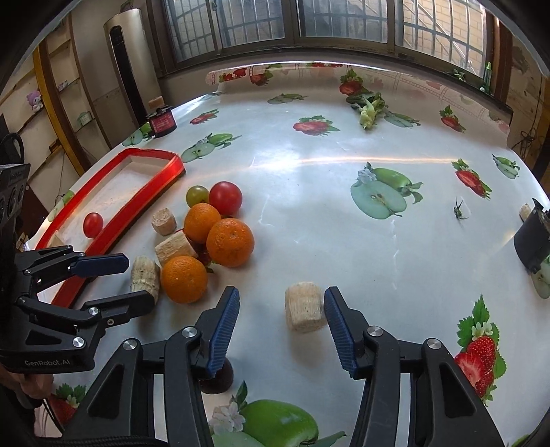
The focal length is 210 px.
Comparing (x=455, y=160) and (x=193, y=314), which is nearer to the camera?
(x=193, y=314)

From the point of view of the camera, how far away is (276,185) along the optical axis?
0.22 meters

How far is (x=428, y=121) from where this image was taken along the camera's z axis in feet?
1.09

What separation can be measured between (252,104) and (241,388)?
1.691 ft

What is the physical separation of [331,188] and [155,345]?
0.20 meters

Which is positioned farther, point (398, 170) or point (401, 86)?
point (401, 86)

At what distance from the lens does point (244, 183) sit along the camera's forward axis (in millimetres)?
228

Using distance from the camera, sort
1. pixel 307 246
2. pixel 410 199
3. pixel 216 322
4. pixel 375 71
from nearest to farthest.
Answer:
1. pixel 216 322
2. pixel 307 246
3. pixel 410 199
4. pixel 375 71

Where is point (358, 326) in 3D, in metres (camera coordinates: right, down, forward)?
(0.034, 0.039, 0.082)

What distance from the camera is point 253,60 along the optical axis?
106.9 cm

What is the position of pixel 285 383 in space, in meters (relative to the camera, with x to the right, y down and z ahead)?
(0.003, 0.091, 0.109)

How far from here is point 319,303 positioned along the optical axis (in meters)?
0.12

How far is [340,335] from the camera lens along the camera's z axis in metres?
0.09

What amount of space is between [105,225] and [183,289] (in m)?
0.20

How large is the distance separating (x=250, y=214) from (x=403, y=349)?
166 mm

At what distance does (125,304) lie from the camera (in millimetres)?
107

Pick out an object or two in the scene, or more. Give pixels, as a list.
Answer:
- black pot (532, 240)
- dark plum (220, 376)

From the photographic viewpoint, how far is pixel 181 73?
4.330ft
